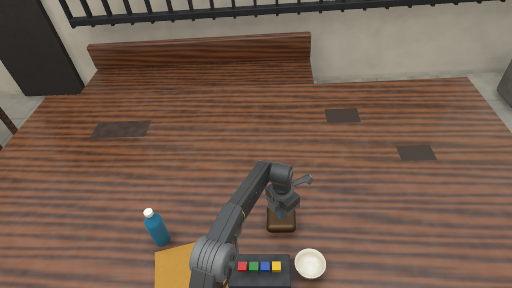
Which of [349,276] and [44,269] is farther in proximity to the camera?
[44,269]

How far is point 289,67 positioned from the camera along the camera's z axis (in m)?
2.887

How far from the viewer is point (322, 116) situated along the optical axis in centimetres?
179.3

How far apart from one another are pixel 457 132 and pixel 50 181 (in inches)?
80.30

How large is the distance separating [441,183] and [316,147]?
1.868 feet

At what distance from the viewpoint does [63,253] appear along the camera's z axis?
1303mm

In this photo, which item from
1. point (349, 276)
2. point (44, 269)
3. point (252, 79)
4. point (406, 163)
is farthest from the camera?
point (252, 79)

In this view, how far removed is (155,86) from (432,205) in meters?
2.323

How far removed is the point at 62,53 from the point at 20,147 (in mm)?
1763

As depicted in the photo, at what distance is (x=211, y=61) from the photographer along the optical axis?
3.008m

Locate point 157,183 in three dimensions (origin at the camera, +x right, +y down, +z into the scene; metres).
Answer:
(-0.467, 0.187, 1.533)

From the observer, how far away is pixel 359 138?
1.646 meters

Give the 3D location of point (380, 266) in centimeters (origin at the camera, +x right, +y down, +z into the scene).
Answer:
(44.9, 44.2, 116.7)

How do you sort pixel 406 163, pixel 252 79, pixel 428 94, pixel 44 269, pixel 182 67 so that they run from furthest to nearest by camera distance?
pixel 182 67
pixel 252 79
pixel 428 94
pixel 406 163
pixel 44 269

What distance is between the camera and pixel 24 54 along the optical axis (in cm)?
320.7

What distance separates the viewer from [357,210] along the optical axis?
4.404 feet

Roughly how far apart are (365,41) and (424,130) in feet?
5.517

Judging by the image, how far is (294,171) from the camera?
1521 millimetres

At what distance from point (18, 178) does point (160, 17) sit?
1.736 meters

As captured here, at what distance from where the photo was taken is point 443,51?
3.104 meters

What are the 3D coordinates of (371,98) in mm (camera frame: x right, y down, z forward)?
(670, -264, 1876)

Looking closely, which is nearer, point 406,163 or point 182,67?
point 406,163

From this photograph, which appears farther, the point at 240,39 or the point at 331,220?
the point at 240,39
